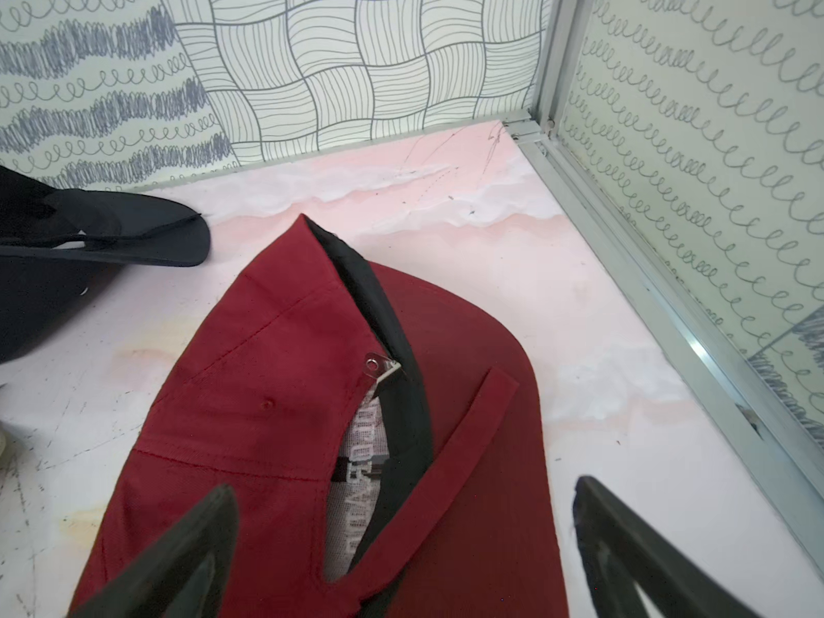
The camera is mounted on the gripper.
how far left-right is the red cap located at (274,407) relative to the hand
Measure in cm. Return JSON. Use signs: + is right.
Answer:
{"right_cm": -7.3}
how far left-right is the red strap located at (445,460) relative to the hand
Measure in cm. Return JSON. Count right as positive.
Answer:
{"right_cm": 2.2}
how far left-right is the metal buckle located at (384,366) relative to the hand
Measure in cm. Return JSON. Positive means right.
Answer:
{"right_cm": -1.0}
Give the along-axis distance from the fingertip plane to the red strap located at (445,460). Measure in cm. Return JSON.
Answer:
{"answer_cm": 6.4}
